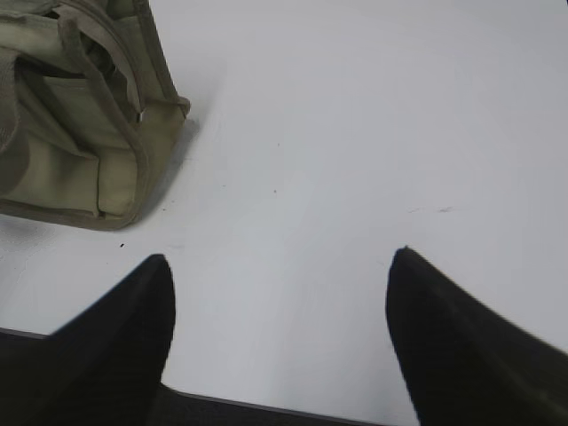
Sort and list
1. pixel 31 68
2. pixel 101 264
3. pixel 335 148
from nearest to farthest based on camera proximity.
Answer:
pixel 31 68 < pixel 101 264 < pixel 335 148

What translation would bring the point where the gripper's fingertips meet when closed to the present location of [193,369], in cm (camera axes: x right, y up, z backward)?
(-6.6, -10.1, -19.9)

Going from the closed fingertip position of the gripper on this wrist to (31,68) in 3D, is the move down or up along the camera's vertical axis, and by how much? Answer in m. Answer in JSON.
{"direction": "up", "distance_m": 0.106}

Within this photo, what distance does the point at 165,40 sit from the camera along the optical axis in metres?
0.55

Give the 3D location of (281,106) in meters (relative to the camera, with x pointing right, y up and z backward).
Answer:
(-0.005, 0.099, -0.480)

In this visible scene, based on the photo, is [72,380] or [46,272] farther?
[46,272]

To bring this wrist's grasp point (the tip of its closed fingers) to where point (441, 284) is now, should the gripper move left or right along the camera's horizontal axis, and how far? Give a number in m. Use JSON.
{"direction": "right", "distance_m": 0.036}

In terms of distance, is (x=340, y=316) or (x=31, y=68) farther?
(x=340, y=316)

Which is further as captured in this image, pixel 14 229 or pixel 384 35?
pixel 384 35

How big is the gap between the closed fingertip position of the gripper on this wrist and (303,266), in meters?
0.25

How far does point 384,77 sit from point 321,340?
31.4 cm

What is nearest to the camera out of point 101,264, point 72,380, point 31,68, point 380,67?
point 72,380

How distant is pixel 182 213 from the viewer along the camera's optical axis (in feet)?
1.31

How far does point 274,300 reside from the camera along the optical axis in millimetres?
350

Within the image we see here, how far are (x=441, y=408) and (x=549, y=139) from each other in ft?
1.45

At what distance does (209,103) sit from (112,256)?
0.20 m

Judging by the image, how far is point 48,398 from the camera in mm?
61

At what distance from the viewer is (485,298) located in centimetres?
35.0

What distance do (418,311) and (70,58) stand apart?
254 mm

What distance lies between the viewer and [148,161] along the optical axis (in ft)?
1.21

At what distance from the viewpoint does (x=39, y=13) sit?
10.42 inches

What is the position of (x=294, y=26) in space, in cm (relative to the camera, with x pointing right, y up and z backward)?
(1.1, 22.0, -56.4)

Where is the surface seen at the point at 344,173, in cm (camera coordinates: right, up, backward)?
(5.7, 2.3, -42.4)

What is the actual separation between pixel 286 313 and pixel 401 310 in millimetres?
244

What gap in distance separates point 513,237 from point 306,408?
0.23 meters

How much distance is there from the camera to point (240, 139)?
0.45 metres

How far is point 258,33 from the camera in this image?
55.7 centimetres
